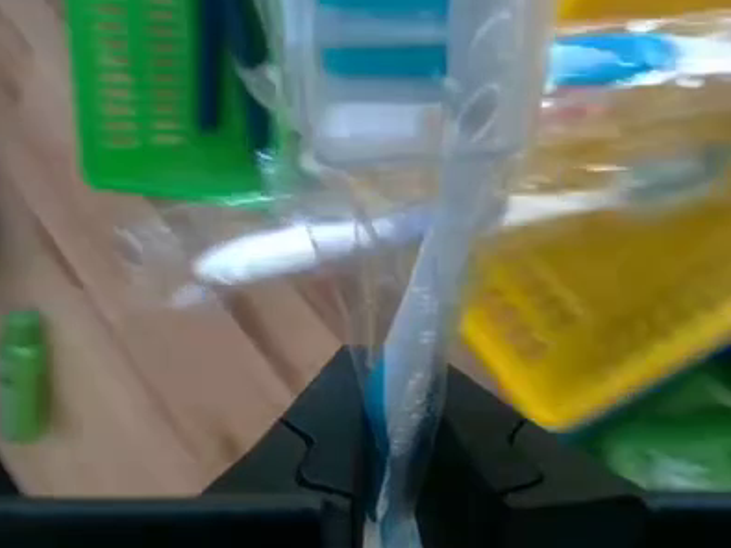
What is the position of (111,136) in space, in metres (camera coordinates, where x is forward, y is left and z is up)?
(0.258, 0.112, 0.061)

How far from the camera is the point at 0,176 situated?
387 millimetres

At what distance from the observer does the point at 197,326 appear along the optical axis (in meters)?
0.318

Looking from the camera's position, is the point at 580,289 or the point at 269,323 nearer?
the point at 580,289

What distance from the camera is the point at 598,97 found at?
0.145m

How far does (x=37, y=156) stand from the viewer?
36.1cm

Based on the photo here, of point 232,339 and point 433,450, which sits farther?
point 232,339

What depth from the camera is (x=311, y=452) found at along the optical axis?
0.066 m

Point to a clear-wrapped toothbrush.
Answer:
(441,208)

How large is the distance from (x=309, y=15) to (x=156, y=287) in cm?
27.8

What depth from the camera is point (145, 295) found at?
0.336 meters

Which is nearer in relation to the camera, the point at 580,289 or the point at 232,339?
the point at 580,289

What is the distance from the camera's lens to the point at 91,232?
0.349 m

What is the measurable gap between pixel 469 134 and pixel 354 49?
0.019m

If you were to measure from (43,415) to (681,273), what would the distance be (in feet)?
1.374

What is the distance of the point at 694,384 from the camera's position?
0.575 ft

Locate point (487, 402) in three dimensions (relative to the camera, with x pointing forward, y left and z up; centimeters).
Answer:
(8.1, -1.6, -1.7)

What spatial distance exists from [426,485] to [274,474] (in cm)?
3.0
